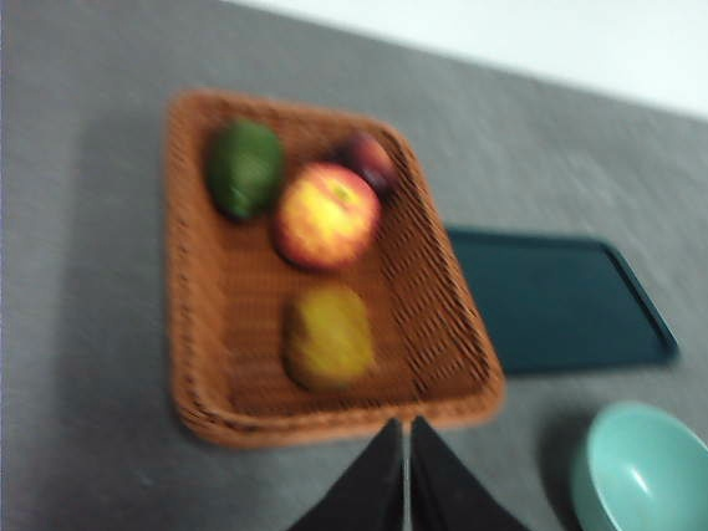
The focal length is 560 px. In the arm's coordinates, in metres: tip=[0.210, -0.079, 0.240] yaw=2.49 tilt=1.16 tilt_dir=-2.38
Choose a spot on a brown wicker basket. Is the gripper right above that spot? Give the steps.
Brown wicker basket: pixel (200, 374)
Spot straight below the gripper: below the image
Error right in the image ~ -0.058 m
Error up in the image ~ 0.109 m
Image right, in the arm's axes = (cos(yaw), sin(yaw)) = (cos(2.49), sin(2.49)) = (-0.795, 0.606)
Image up, in the arm's axes = (-sin(yaw), cos(yaw)) = (-0.606, -0.795)
Move = error right * image right + error up * image up = -0.058 * (-0.795, 0.606) + 0.109 * (-0.606, -0.795) = (-0.020, -0.122) m
Target = tip + move = (0.210, -0.079) + (-0.020, -0.122) = (0.190, -0.201) m
Length of the move = sqrt((-0.020)**2 + (-0.122)**2) = 0.124 m
Lined up (within 0.02 m)? 0.124 >= 0.02, so no
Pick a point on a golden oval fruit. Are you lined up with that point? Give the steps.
Golden oval fruit: pixel (330, 337)
Spot straight below the gripper: below the image
Error right in the image ~ 0.006 m
Error up in the image ~ 0.157 m
Image right, in the arm's axes = (cos(yaw), sin(yaw)) = (cos(2.49), sin(2.49)) = (-0.795, 0.606)
Image up, in the arm's axes = (-sin(yaw), cos(yaw)) = (-0.606, -0.795)
Move = error right * image right + error up * image up = 0.006 * (-0.795, 0.606) + 0.157 * (-0.606, -0.795) = (-0.100, -0.121) m
Target = tip + move = (0.210, -0.079) + (-0.100, -0.121) = (0.110, -0.200) m
Length of the move = sqrt((-0.100)**2 + (-0.121)**2) = 0.157 m
Lined up (within 0.02 m)? 0.157 >= 0.02, so no
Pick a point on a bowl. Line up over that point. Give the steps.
Bowl: pixel (660, 496)
Spot straight below the gripper: below the image
Error right in the image ~ 0.275 m
Error up in the image ~ 0.126 m
Image right, in the arm's axes = (cos(yaw), sin(yaw)) = (cos(2.49), sin(2.49)) = (-0.795, 0.606)
Image up, in the arm's axes = (-sin(yaw), cos(yaw)) = (-0.606, -0.795)
Move = error right * image right + error up * image up = 0.275 * (-0.795, 0.606) + 0.126 * (-0.606, -0.795) = (-0.295, 0.066) m
Target = tip + move = (0.210, -0.079) + (-0.295, 0.066) = (-0.085, -0.013) m
Length of the move = sqrt((-0.295)**2 + 0.066**2) = 0.302 m
Lined up before moving (within 0.02 m)? 0.302 >= 0.02, so no
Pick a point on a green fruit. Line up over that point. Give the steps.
Green fruit: pixel (245, 168)
Spot straight below the gripper: below the image
Error right in the image ~ -0.070 m
Error up in the image ~ 0.280 m
Image right, in the arm's axes = (cos(yaw), sin(yaw)) = (cos(2.49), sin(2.49)) = (-0.795, 0.606)
Image up, in the arm's axes = (-sin(yaw), cos(yaw)) = (-0.606, -0.795)
Move = error right * image right + error up * image up = -0.070 * (-0.795, 0.606) + 0.280 * (-0.606, -0.795) = (-0.114, -0.265) m
Target = tip + move = (0.210, -0.079) + (-0.114, -0.265) = (0.096, -0.344) m
Length of the move = sqrt((-0.114)**2 + (-0.265)**2) = 0.288 m
Lined up before moving (within 0.02 m)? 0.288 >= 0.02, so no
